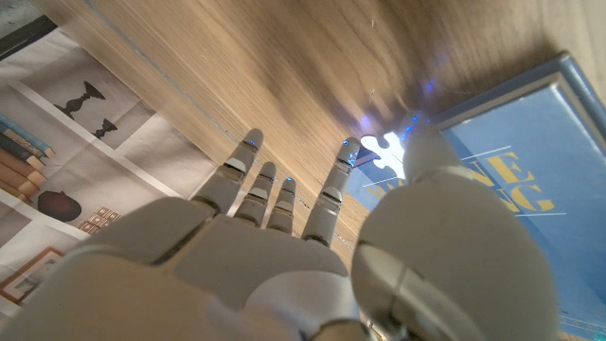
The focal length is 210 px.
I need to know which is nearer the camera, the notebook at pixel [511, 190] or the surface at [141, 73].
the notebook at pixel [511, 190]
What depth does the camera see the surface at [399, 35] at?
11 cm
what depth is the surface at [299, 185] at
36 cm
Next: the surface at [503, 90] or the surface at [107, 137], which is closer to the camera?
the surface at [503, 90]
depth from camera for the surface at [224, 130]
35 cm
How far does the surface at [490, 152] lie from the point of view of this shot?
11 cm
